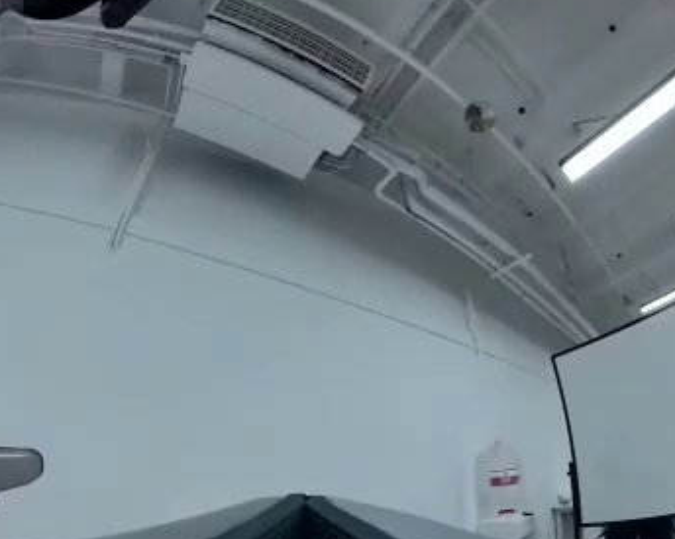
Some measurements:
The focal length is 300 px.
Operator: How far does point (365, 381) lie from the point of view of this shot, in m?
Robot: 1.44 m
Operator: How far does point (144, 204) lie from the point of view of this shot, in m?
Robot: 1.35 m
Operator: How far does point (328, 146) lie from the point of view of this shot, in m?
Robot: 1.67 m
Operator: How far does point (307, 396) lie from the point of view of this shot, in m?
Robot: 1.21 m
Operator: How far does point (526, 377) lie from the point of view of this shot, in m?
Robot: 2.47 m
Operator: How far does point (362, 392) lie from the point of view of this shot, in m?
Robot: 1.38 m
